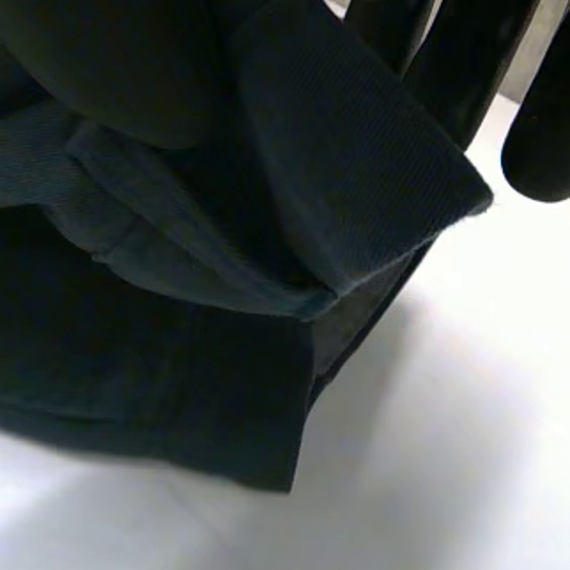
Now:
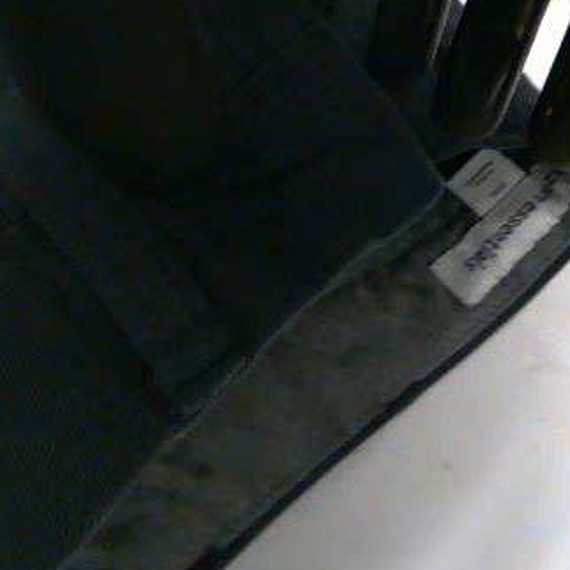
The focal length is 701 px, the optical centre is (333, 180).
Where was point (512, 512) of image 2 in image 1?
out of view
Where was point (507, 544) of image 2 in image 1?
out of view
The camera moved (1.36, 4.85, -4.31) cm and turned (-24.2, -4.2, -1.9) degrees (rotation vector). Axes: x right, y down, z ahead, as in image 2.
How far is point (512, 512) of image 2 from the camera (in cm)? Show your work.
In image 1: out of view, so can't triangulate
Estimated depth: about 18.6 cm
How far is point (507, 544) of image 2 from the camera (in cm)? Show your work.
In image 1: out of view, so can't triangulate
Estimated depth: about 18.1 cm
